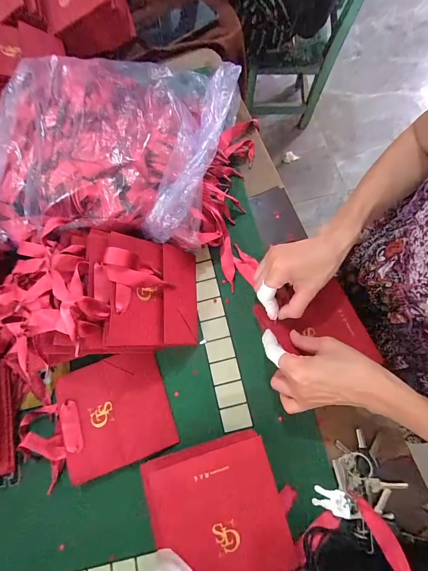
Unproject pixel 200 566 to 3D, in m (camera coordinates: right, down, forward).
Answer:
(-0.015, 0.308, 0.295)

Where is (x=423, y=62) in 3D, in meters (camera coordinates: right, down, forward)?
(0.818, -0.872, 1.052)

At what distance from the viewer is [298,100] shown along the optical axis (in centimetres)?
104.0

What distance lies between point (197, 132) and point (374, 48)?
1263 millimetres

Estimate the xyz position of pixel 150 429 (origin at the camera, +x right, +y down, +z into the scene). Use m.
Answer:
(-0.086, 0.195, 0.364)

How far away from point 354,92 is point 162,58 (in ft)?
2.915

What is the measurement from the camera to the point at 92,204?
1.188 ft

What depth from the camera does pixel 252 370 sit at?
386 millimetres

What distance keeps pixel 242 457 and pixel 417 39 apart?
5.357 feet

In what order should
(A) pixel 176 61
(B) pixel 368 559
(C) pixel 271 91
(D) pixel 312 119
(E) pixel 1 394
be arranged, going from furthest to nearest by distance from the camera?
(C) pixel 271 91, (D) pixel 312 119, (A) pixel 176 61, (E) pixel 1 394, (B) pixel 368 559

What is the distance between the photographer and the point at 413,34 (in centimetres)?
109.3

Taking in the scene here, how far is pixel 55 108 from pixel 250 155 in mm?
295

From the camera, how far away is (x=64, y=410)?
14.30 inches

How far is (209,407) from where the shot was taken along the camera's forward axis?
14.80 inches

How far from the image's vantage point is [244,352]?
393mm

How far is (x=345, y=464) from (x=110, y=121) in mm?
547

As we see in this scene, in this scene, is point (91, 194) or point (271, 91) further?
point (271, 91)

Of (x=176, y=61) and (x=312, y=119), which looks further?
(x=312, y=119)

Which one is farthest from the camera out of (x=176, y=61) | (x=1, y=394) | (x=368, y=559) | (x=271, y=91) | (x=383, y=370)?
(x=271, y=91)

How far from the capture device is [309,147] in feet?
3.393

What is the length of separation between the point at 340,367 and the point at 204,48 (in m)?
0.628

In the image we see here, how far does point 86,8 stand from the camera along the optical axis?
58.1 centimetres

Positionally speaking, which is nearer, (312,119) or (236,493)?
(236,493)
